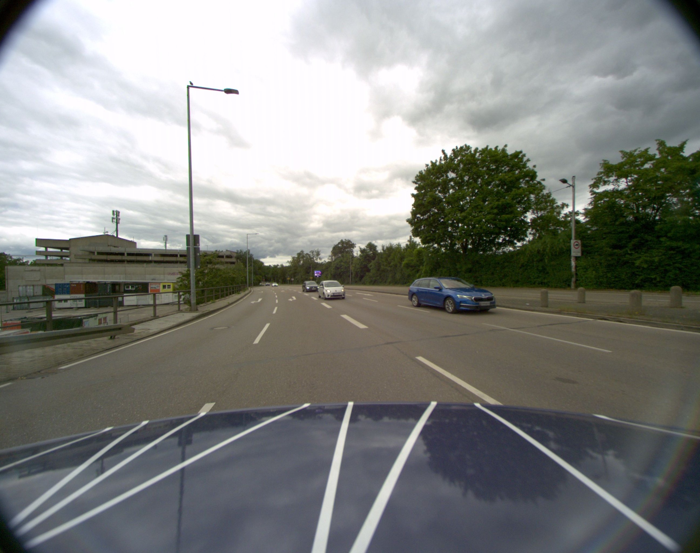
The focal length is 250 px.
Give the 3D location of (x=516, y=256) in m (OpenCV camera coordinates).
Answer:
(15.05, -2.05, 22.38)

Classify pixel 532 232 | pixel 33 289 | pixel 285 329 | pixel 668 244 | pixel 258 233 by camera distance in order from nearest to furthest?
pixel 285 329 → pixel 668 244 → pixel 532 232 → pixel 258 233 → pixel 33 289

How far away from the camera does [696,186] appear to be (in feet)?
48.4

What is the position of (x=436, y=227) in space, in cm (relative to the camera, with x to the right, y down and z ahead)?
(982, -593, 2824)

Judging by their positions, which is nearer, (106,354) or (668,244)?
(106,354)

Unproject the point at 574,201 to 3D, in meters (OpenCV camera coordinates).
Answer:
(16.89, -5.86, 18.58)

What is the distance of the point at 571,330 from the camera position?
676 centimetres

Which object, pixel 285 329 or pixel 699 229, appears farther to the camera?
pixel 699 229

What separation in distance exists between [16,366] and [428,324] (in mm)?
9948

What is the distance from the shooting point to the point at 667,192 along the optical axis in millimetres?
14379

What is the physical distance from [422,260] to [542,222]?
1694cm

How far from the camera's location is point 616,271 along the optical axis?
16.4 m

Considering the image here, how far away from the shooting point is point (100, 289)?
6249cm

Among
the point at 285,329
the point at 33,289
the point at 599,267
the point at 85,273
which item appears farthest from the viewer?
the point at 85,273

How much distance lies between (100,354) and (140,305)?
231 ft

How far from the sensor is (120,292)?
197ft

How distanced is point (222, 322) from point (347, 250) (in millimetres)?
61229

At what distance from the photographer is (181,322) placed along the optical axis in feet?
33.4

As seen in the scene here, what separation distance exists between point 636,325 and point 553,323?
5.75 ft

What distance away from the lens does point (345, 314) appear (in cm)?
1137

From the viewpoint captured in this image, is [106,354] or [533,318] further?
[533,318]

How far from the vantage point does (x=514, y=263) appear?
23144 millimetres

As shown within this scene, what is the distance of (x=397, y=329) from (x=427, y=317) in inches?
96.7
